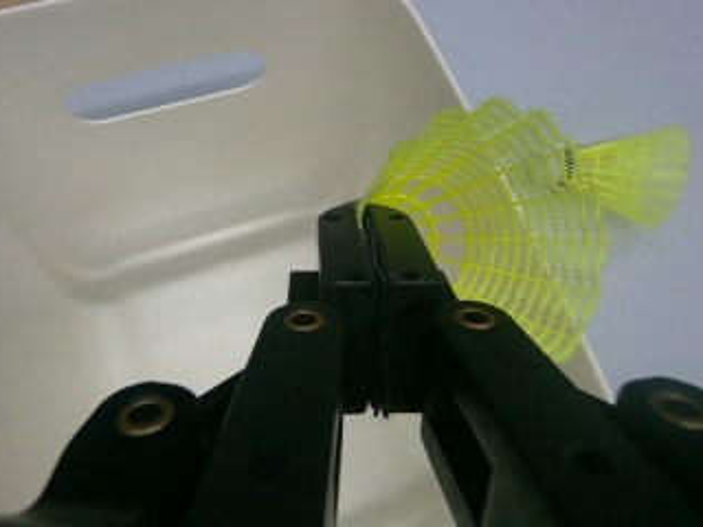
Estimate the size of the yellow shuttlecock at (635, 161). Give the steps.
Real span ≈ 5.1 cm
Edges: (611, 210), (650, 132)
Span in pixels = √((650 − 611)² + (210 − 132)²) = 87 px
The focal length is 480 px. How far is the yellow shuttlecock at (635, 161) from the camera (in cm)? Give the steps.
Distance from the camera = focal length × real span / span in pixels = 480 × 5.1 / 87 = 28.1 cm
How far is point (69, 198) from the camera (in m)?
0.234
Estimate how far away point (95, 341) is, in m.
0.258
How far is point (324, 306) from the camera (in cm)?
8.4
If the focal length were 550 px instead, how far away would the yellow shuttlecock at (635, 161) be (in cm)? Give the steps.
Distance from the camera = focal length × real span / span in pixels = 550 × 5.1 / 87 = 32.2 cm
